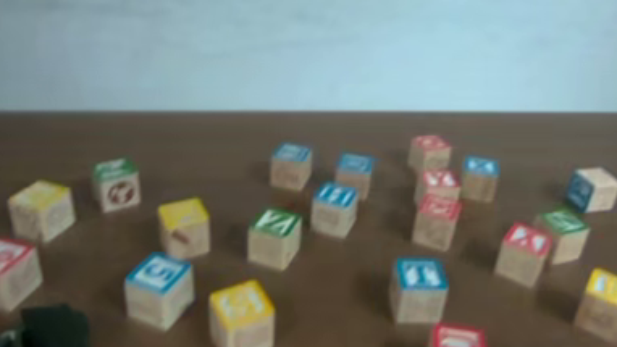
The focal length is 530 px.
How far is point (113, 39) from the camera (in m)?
0.57
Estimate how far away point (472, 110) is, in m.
0.70
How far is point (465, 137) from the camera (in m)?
0.63
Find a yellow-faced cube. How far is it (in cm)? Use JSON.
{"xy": [42, 213], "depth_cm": 38.4}
